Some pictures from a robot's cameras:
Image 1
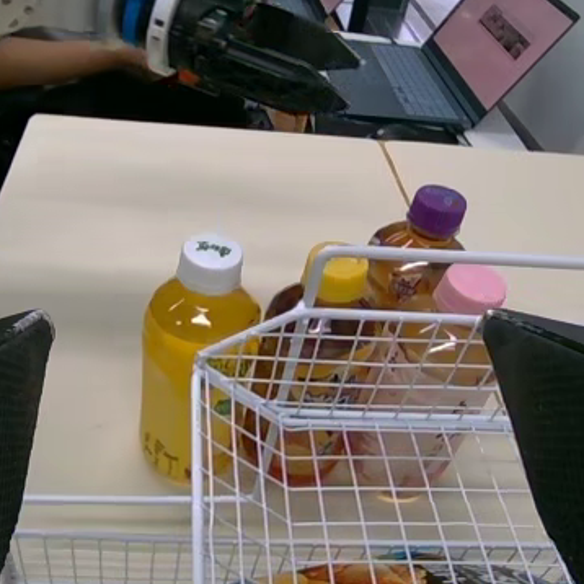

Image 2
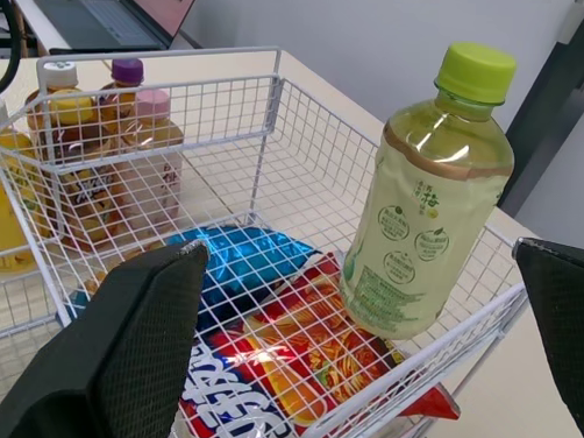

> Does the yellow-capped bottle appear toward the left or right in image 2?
Right.
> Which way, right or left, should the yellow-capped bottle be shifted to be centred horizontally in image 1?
Right.
